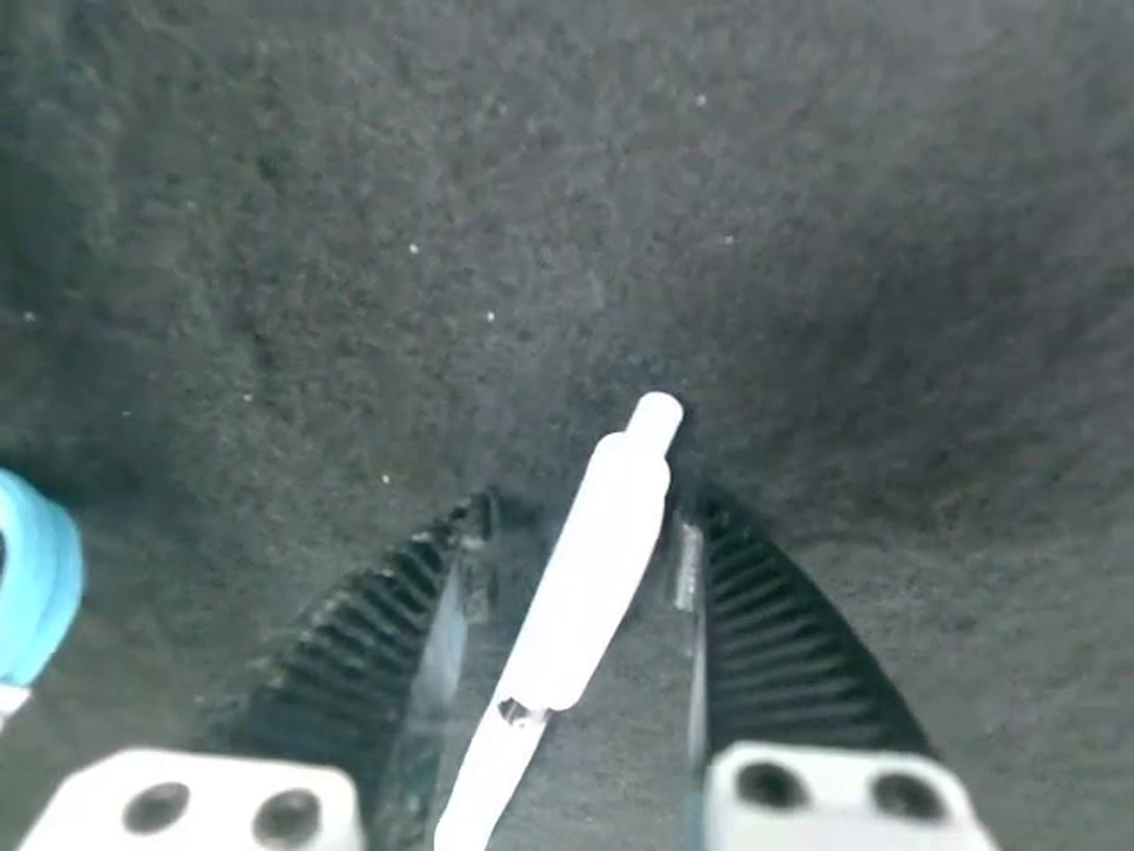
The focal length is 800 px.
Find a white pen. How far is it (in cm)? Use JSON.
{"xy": [612, 515], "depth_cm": 11.7}
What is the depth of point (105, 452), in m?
0.121
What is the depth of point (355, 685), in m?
0.091
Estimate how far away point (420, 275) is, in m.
0.099
